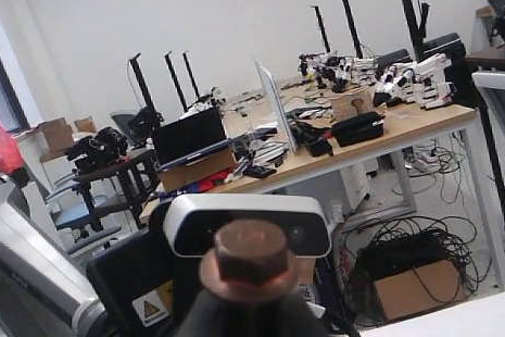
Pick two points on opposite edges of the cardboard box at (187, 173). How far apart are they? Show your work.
Physical span ≈ 28.2 cm
Endpoints: (162, 183), (233, 156)
Apparent span = √((233 − 162)² + (183 − 156)²) = 76 px
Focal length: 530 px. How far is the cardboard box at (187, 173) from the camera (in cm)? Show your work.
Depth = focal length × physical span / apparent span = 530 × 28.2 / 76 = 196.7 cm
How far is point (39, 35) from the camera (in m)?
4.670
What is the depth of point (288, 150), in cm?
212.4
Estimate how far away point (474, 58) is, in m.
2.115
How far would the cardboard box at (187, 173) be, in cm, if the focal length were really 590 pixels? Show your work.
Depth = focal length × physical span / apparent span = 590 × 28.2 / 76 = 218.9 cm
